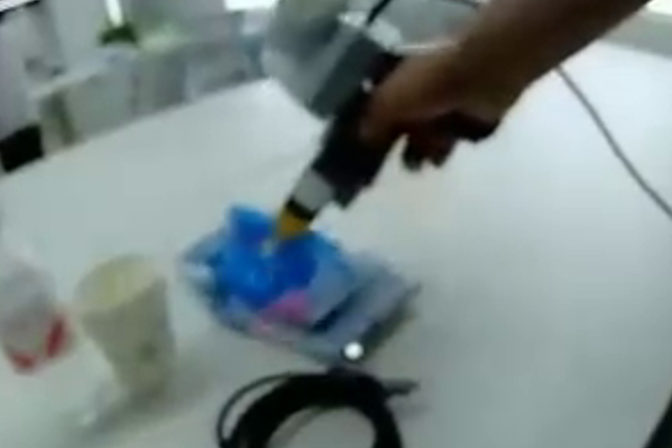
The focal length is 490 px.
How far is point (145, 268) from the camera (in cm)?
32.7
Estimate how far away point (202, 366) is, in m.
0.355
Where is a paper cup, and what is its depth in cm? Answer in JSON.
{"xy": [122, 309], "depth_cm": 29.1}
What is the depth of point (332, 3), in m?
0.250
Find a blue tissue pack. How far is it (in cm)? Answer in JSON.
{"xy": [314, 298], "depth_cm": 35.0}
